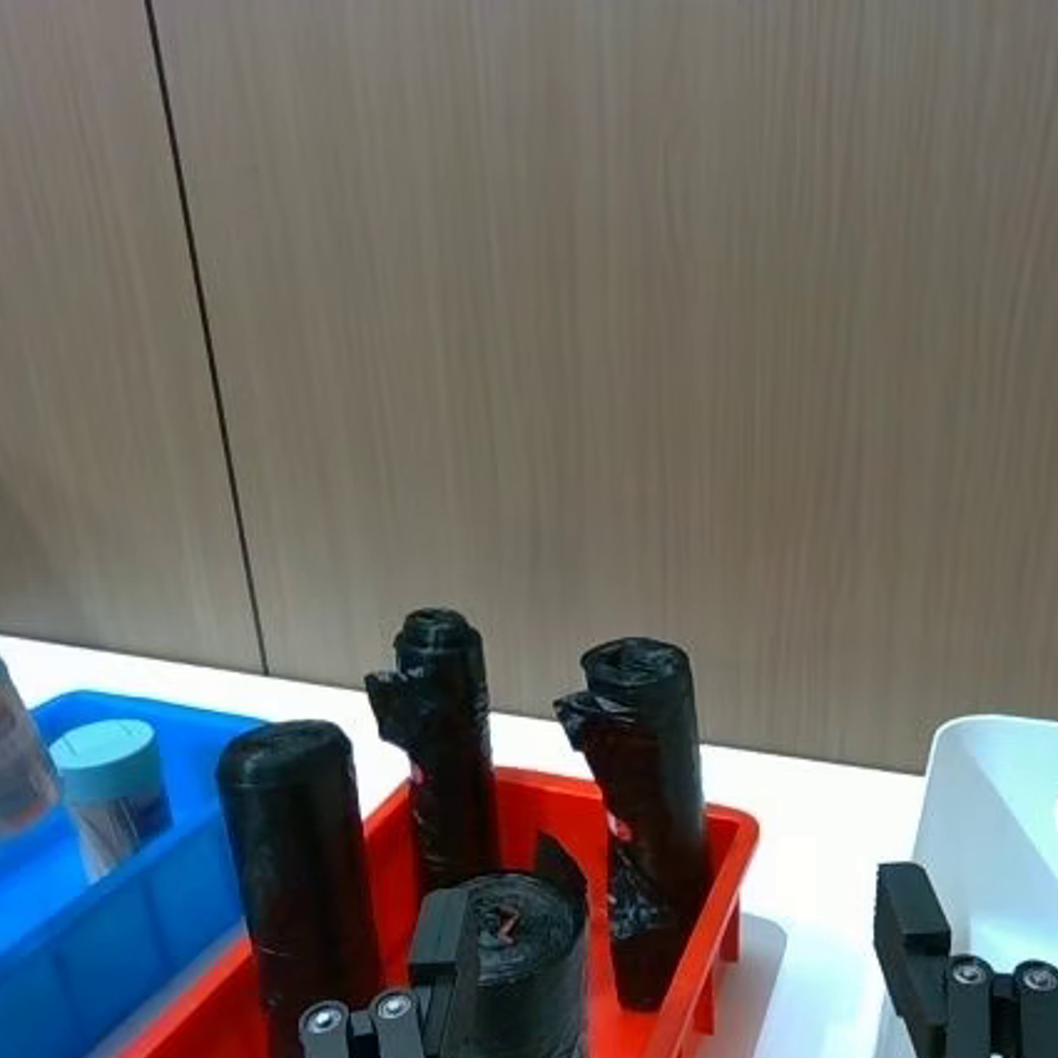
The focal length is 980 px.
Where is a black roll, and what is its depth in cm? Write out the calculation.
Pixel: (290, 795)
Endpoints: (250, 931), (371, 913)
Size in pixels = sqrt((371 - 250)**2 + (931 - 913)**2) = 122 px
Physical size ~ 4.1 cm
Depth = focal length * physical size / size in pixels = 980 * 4.1 / 122 = 32.9 cm
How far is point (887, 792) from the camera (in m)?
0.608
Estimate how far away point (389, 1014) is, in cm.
13.7
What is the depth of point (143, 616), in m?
0.781
